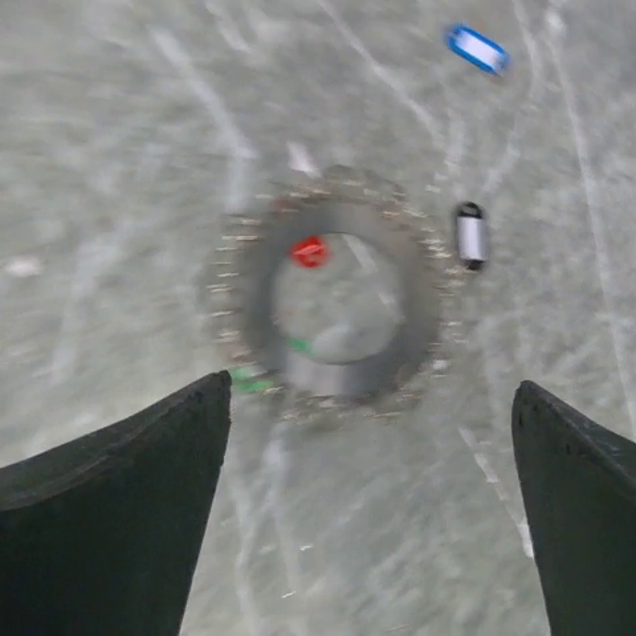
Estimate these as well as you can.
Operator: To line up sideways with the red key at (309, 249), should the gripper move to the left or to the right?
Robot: Left
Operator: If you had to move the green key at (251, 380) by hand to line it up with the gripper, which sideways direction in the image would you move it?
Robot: Right
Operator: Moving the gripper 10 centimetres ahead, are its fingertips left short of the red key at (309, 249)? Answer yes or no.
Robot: Yes
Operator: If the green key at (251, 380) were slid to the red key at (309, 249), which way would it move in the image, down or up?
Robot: Up
